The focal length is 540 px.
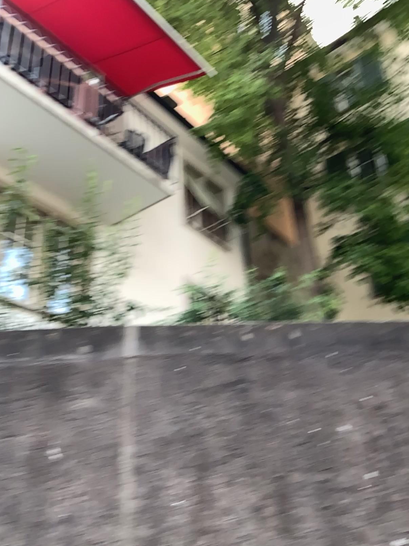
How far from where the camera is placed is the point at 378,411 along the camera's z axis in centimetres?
224

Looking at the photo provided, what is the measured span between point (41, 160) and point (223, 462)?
12.1 ft

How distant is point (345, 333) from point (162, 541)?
1.14 metres

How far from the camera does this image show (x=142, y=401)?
218cm

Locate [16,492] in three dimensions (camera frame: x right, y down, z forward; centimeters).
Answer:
(-69, 80, 198)

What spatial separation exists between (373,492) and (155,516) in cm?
83

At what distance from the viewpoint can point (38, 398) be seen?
2.16 metres

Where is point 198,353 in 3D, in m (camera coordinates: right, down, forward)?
(-0.02, 0.34, 2.29)

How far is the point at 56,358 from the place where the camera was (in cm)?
224

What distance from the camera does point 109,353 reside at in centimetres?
227

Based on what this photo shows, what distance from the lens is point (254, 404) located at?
2214mm

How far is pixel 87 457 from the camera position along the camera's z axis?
2.05 metres

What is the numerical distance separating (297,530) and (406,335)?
0.97 meters

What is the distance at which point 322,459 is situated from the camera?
2.12 metres

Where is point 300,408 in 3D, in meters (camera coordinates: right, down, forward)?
(0.39, 0.56, 2.22)

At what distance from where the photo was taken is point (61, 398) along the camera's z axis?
2162 millimetres
